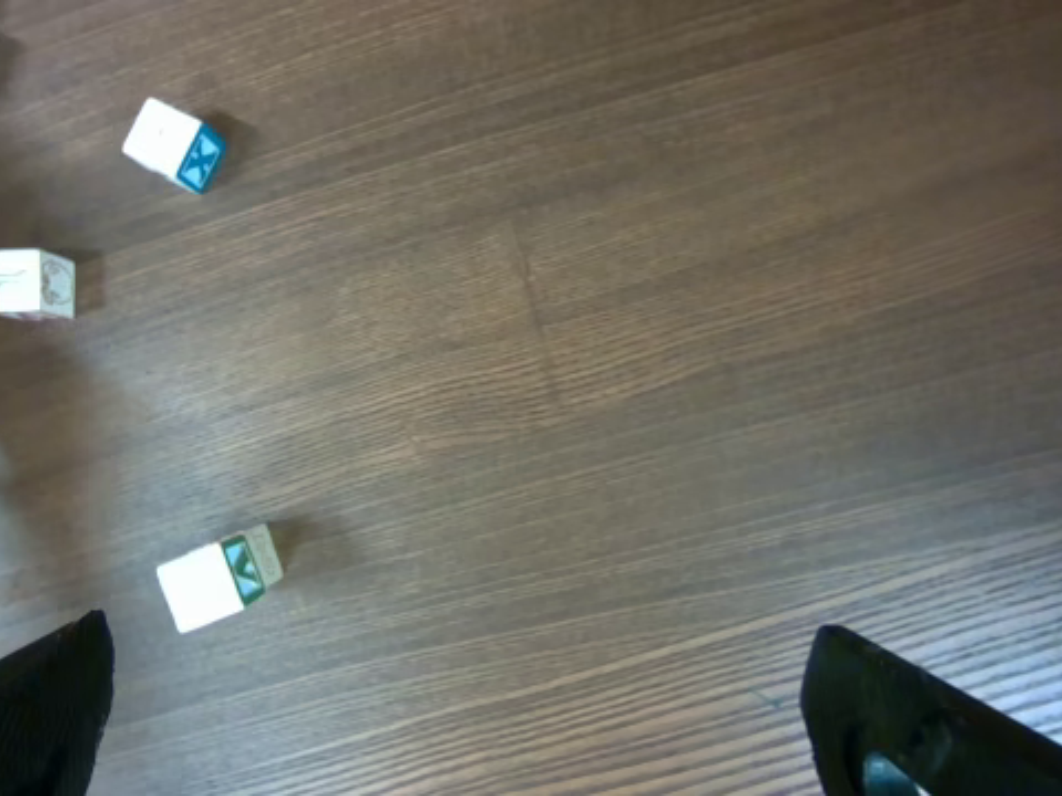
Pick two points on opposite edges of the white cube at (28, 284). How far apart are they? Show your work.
Real span ≈ 3.3 cm
Opposite edges: (28, 250), (28, 319)
Span in the image = 319 - 250 = 69 px
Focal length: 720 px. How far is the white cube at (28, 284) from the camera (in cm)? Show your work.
Depth = focal length * real span / span in the image = 720 * 3.3 / 69 = 34.4 cm
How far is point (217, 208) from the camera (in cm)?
37.0
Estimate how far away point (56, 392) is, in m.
0.373
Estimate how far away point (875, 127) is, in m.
0.346
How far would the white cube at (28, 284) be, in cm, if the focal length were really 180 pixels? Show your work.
Depth = focal length * real span / span in the image = 180 * 3.3 / 69 = 8.6 cm
